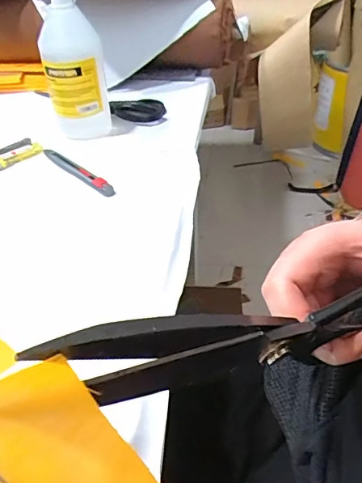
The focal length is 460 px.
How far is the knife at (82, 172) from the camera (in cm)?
56.1
